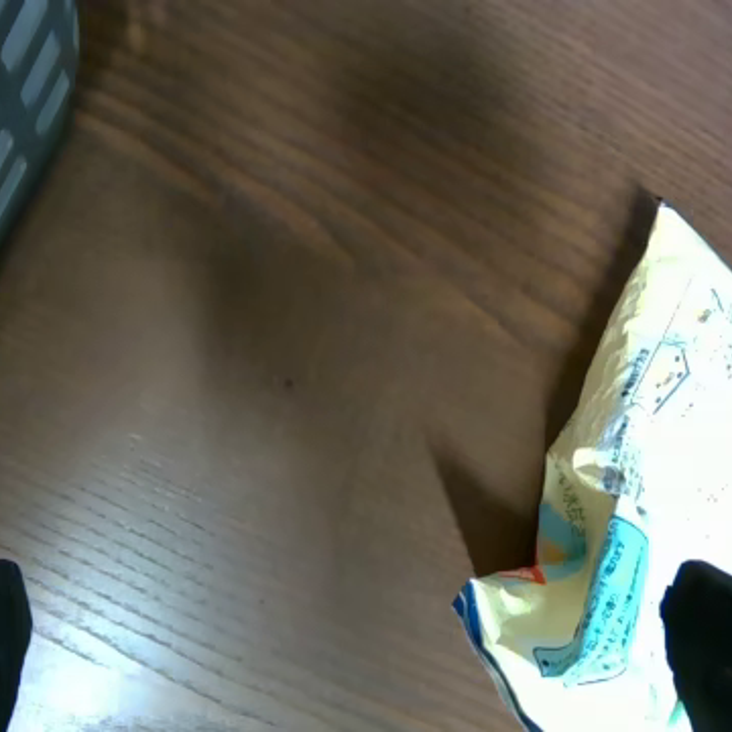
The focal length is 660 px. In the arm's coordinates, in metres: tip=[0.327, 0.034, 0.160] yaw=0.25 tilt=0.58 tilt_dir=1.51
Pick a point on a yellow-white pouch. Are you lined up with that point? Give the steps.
Yellow-white pouch: pixel (712, 419)
Spot straight below the gripper: (253, 489)
Gap right in the picture ≈ 0.168 m
Gap up in the picture ≈ 0.029 m
Picture right, in the arm's axes = (cos(yaw), sin(yaw)) = (cos(0.25), sin(0.25)) = (0.969, 0.247)
Picture up, in the arm's axes = (-sin(yaw), cos(yaw)) = (-0.247, 0.969)
Move = gap right × picture right + gap up × picture up = 0.168 × (0.969, 0.247) + 0.029 × (-0.247, 0.969) = (0.156, 0.070) m
New position = tip + move = (0.327, 0.034) + (0.156, 0.070) = (0.483, 0.104) m
Distance to move = √(0.156² + 0.070²) = 0.171 m
Lined up (within 0.02 m)? 0.171 ≥ 0.02, so no
